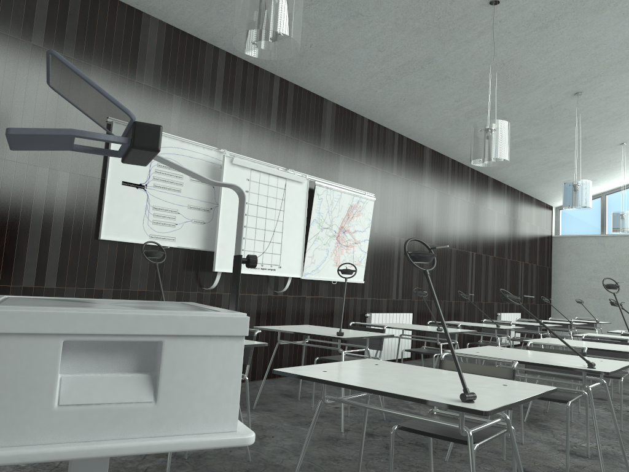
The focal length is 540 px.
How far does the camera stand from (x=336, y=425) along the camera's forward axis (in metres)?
4.00

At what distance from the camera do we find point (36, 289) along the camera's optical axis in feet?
12.9

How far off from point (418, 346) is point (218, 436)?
24.0ft

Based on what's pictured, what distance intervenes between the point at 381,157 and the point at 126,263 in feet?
13.4

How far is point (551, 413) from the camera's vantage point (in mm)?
4839

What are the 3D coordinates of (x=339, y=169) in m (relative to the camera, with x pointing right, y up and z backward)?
(0.32, 0.82, -6.74)

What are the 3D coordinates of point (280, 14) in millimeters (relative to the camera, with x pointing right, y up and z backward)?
(-173, 1123, -2763)

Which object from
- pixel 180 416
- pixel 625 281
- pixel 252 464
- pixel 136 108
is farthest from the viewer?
pixel 625 281

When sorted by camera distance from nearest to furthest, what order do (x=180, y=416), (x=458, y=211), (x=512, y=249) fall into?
(x=180, y=416), (x=458, y=211), (x=512, y=249)

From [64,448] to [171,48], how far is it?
177 inches

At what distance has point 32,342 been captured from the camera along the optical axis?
3.37 feet

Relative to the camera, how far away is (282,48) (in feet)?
10.1

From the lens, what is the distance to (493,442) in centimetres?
378

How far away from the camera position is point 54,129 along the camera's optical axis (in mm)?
1219

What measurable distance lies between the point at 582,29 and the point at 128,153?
6226 millimetres

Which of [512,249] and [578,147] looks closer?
[578,147]

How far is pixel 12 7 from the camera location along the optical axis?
3.90 m

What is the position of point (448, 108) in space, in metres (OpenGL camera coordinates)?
(1.80, 1.72, -7.35)

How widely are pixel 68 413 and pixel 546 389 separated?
5.66 feet

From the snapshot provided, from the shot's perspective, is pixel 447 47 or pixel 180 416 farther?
pixel 447 47

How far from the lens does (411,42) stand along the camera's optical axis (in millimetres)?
5789

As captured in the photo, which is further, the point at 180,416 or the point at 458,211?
the point at 458,211

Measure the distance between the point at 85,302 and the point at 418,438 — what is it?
9.86 ft
